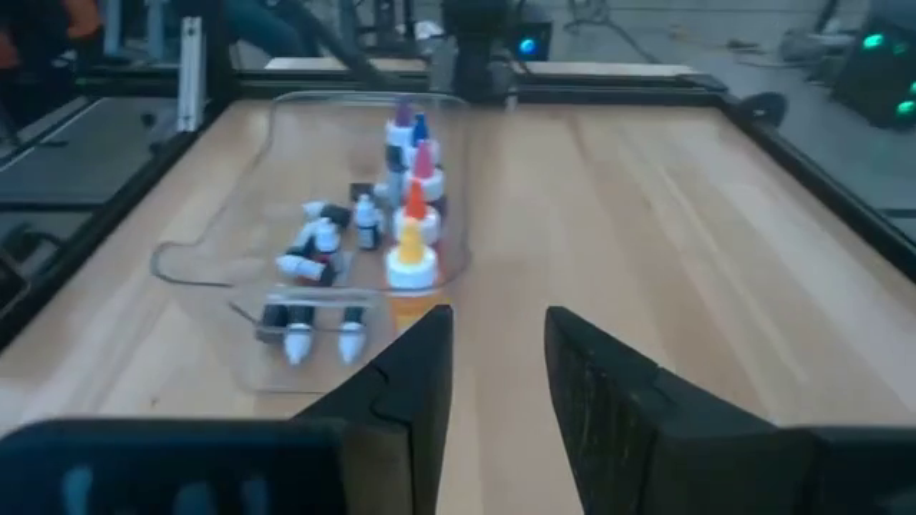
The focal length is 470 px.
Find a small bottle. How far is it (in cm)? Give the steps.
Location: (367, 221)
Opposite edges: (367, 195), (367, 249)
Size in the image = 249 - 195 = 54 px
Physical size ≈ 4.7 cm
Distance from the camera = focal length × physical size / size in the image = 470 × 4.7 / 54 = 40.9 cm
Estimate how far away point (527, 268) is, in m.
0.395
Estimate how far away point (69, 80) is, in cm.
66.0
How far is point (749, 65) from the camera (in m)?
3.506
